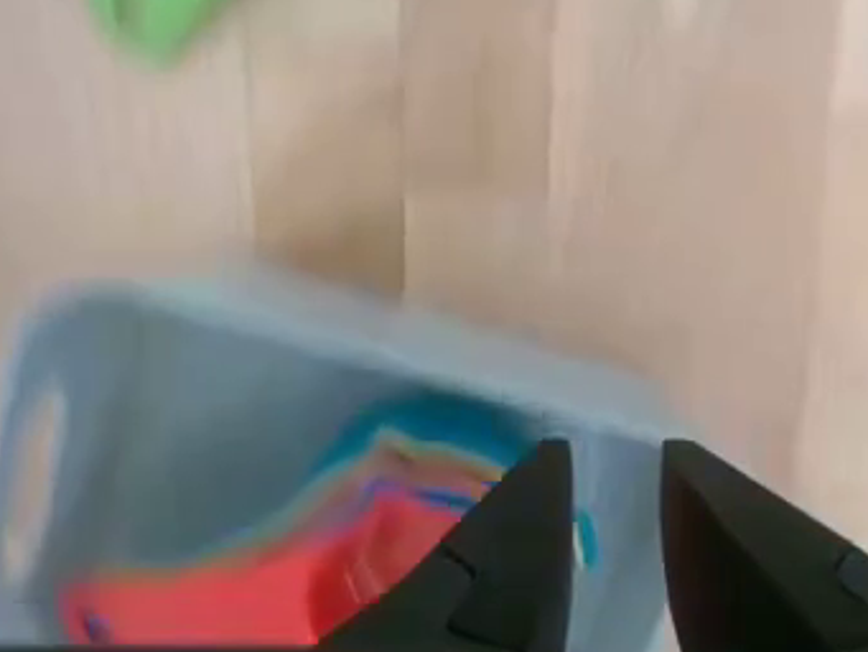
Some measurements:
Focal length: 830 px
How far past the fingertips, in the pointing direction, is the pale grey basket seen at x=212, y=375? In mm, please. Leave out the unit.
154
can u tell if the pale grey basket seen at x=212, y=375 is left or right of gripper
left
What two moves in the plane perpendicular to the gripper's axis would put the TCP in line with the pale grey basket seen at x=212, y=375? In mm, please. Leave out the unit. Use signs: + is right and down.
-121, 55
